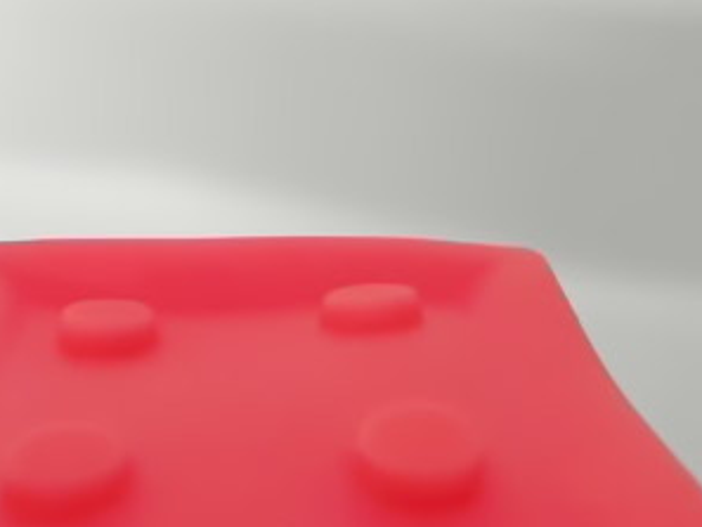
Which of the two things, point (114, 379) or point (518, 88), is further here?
point (518, 88)

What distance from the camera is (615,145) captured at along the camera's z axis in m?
0.25

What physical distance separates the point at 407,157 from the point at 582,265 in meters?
0.04

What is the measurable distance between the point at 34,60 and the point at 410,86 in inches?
2.97

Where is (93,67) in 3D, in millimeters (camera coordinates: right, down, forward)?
(-51, -39, 235)

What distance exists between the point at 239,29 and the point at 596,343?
0.10 metres

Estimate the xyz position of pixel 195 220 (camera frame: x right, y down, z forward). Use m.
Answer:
(-0.032, -0.009, 0.247)

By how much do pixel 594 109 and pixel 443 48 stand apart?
0.03m

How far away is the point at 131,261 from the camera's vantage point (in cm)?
10.0

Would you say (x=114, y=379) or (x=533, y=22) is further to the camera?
(x=533, y=22)

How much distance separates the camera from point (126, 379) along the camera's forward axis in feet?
0.28

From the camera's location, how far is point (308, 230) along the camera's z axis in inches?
9.78

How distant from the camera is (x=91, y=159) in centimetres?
24.1

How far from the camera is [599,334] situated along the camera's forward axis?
260 millimetres

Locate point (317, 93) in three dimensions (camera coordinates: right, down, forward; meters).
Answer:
(-0.007, -0.034, 0.240)

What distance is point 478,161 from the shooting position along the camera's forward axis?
246mm

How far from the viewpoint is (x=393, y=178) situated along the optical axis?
0.25 m

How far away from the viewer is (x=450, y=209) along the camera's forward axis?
0.25 metres
